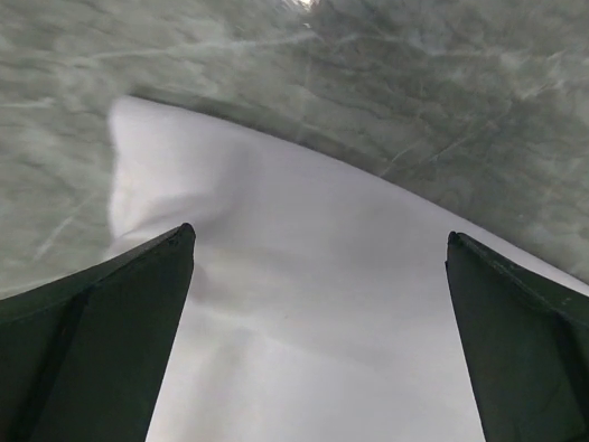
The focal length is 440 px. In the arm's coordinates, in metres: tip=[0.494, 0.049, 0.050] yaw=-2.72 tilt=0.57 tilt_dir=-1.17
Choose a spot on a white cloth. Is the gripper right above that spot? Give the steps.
White cloth: pixel (317, 346)
Going straight down, the gripper lands at: (321, 205)
Error right in the image ≈ -0.002 m
Error up in the image ≈ -0.073 m
Image right, in the arm's axes = (cos(yaw), sin(yaw)) = (cos(-2.72), sin(-2.72)) = (-0.912, -0.409)
Image up, in the arm's axes = (-sin(yaw), cos(yaw)) = (0.409, -0.912)
Move = error right × image right + error up × image up = -0.002 × (-0.912, -0.409) + (-0.073) × (0.409, -0.912) = (-0.028, 0.067) m
Goal = tip + move = (0.494, 0.049) + (-0.028, 0.067) = (0.466, 0.116) m
Length of the move = √((-0.028)² + 0.067²) = 0.073 m
Lined up (within 0.02 m)? 0.073 ≥ 0.02, so no
